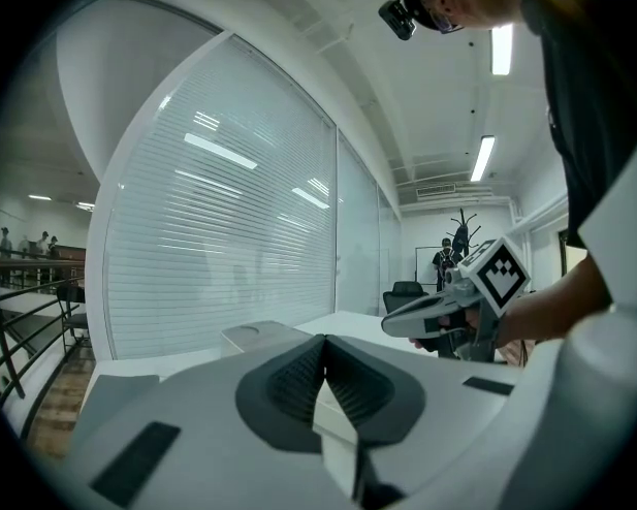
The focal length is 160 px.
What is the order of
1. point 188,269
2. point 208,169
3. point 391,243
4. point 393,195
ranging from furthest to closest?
point 393,195
point 391,243
point 208,169
point 188,269

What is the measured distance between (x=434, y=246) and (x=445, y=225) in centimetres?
57.2

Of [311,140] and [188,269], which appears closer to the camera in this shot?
[188,269]

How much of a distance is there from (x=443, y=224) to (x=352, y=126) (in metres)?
3.05

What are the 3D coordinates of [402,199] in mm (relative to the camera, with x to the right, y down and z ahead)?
(2066, -1378, 3463)

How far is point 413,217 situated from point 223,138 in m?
4.08

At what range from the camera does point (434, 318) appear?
0.466 ft

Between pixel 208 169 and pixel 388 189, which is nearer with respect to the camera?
pixel 208 169

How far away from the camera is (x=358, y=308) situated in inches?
52.56

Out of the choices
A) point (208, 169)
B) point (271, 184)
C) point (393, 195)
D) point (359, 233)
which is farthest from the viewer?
point (393, 195)

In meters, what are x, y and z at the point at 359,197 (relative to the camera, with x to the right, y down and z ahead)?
(0.405, -0.567, 1.456)

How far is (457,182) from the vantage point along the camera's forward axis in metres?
2.55

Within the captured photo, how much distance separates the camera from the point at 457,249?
116.2cm

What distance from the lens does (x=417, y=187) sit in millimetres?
3172

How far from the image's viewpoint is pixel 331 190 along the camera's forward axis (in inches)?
41.15

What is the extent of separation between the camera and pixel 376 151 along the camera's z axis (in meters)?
2.13

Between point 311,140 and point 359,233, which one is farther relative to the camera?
point 359,233

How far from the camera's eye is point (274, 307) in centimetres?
63.9

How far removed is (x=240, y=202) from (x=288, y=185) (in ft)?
0.94

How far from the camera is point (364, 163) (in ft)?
5.32

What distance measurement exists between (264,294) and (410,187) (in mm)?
4110

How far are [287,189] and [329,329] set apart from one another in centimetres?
70.1

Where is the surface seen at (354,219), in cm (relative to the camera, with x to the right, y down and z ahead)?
(31.3, -31.1, 131.5)
